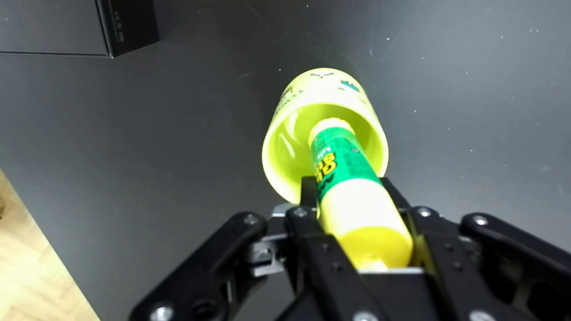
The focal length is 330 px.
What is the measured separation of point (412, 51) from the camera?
0.902 ft

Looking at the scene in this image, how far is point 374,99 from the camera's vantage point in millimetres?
297

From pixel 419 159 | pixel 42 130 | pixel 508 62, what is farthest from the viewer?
pixel 42 130

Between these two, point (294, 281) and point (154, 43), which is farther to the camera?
point (154, 43)

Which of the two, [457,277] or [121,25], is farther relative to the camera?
[121,25]

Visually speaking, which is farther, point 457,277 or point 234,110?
point 234,110

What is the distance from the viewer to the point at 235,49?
0.945ft

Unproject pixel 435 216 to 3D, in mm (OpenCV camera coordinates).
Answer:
(57, 21, 125)

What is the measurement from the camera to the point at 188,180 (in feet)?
1.180

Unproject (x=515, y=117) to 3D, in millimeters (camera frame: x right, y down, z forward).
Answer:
(204, -40, 292)

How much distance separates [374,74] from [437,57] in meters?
0.052

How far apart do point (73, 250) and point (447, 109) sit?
0.476 m

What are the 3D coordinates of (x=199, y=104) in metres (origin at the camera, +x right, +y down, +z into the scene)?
(-0.085, -0.056, 0.316)

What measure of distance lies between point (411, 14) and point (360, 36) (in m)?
0.042

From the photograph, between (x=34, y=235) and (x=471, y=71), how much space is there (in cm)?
189.4

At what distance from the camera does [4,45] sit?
22.7cm

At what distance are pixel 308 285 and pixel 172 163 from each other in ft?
0.954

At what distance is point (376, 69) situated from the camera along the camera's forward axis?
28.5 centimetres

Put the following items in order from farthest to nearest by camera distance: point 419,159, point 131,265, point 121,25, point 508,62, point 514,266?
point 131,265 > point 419,159 > point 508,62 > point 121,25 > point 514,266

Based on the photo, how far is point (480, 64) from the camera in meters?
0.275

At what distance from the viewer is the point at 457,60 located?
0.275 metres

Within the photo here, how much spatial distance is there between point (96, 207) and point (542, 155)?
1.572 feet

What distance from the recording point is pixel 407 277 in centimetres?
9.5
